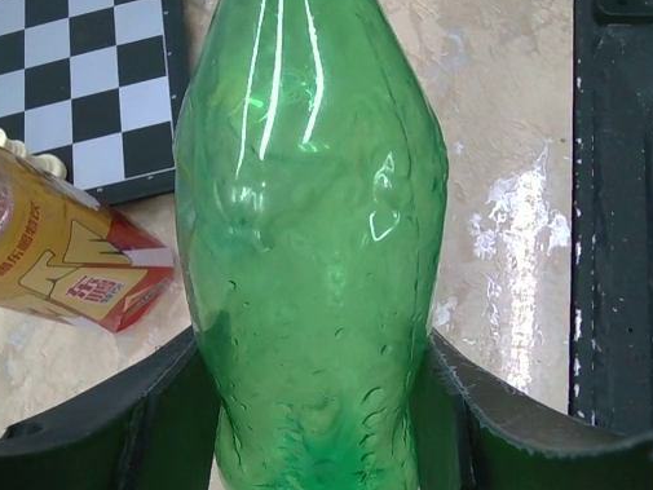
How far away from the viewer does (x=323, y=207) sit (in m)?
0.084

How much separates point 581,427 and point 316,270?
47 mm

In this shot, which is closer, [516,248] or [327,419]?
[327,419]

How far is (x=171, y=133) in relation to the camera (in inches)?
13.23

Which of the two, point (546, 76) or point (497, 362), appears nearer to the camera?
point (497, 362)

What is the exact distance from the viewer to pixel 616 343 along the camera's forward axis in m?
0.273

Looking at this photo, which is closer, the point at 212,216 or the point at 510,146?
the point at 212,216

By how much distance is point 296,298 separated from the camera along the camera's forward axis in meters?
0.089

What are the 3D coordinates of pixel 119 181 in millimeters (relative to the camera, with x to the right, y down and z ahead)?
(-135, -41, 332)

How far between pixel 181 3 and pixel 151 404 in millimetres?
355

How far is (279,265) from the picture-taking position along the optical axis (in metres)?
0.086

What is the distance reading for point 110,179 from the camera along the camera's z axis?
334 mm

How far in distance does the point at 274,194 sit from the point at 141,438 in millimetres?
45

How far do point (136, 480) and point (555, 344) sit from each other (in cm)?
25.8

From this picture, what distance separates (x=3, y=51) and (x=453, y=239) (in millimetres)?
354

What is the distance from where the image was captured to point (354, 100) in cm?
8.3

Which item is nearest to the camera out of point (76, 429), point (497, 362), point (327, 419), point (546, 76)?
point (76, 429)

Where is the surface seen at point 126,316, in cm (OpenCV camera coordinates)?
(-12.0, 4.3, 30.5)

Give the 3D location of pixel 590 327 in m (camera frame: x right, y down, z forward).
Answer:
(0.149, 0.047, 0.278)

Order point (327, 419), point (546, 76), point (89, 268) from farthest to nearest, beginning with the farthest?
point (546, 76) > point (89, 268) > point (327, 419)

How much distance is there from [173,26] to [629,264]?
0.337m

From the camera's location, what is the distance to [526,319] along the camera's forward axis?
0.288 meters

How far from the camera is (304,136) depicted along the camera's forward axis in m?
0.082
